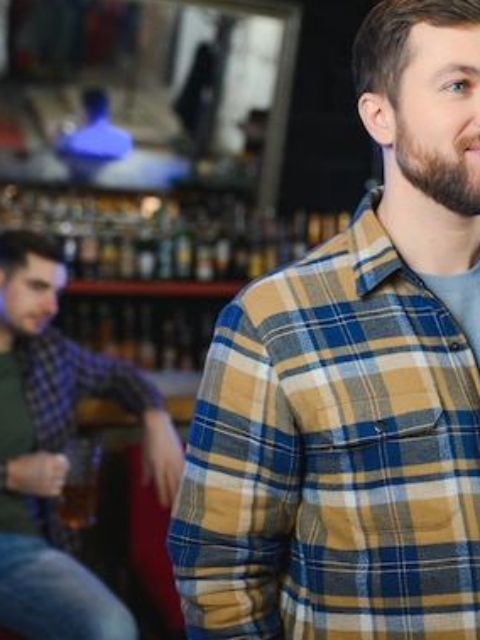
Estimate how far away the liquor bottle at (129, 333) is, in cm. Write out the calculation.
Edge pixels: (131, 303), (127, 361)
Actual size ~ 30.3 cm
Size in the image = sqrt((131 - 127)**2 + (361 - 303)**2) = 58 px
Focal length ~ 950 px
Depth = focal length * actual size / size in the image = 950 * 30.3 / 58 = 496.3 cm
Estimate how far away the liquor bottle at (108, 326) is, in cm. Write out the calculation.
Edge pixels: (101, 302), (110, 355)
Actual size ~ 27.0 cm
Size in the image = sqrt((110 - 101)**2 + (355 - 302)**2) = 54 px
Depth = focal length * actual size / size in the image = 950 * 27.0 / 54 = 475.0 cm
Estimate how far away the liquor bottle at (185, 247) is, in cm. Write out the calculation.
Edge pixels: (183, 216), (183, 280)
Actual size ~ 33.5 cm
Size in the image = 280 - 216 = 64 px
Depth = focal length * actual size / size in the image = 950 * 33.5 / 64 = 497.3 cm
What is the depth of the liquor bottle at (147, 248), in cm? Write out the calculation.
Edge pixels: (146, 223), (146, 280)
Actual size ~ 29.6 cm
Size in the image = 280 - 223 = 57 px
Depth = focal length * actual size / size in the image = 950 * 29.6 / 57 = 493.3 cm
